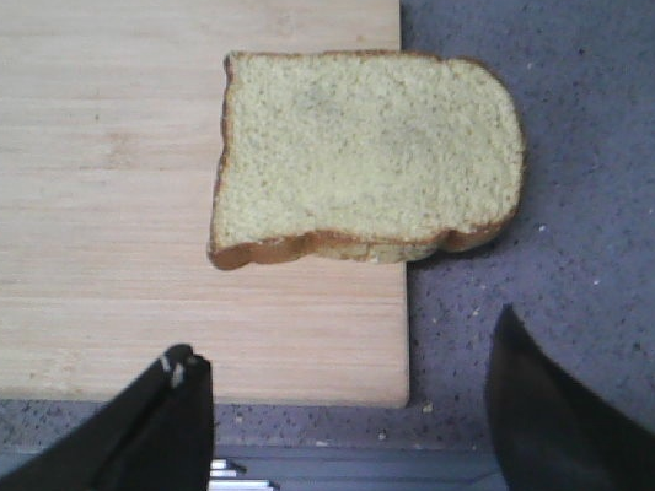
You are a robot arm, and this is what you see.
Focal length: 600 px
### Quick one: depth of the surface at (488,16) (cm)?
35.1 centimetres.

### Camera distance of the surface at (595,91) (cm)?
32.3 centimetres.

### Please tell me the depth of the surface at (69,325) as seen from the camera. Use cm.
26.5 centimetres.

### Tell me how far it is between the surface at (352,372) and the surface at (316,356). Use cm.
1.6 centimetres.

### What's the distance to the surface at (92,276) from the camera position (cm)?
27.4 centimetres.

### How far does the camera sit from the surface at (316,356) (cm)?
25.3 centimetres.

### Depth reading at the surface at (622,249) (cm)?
28.2 centimetres.

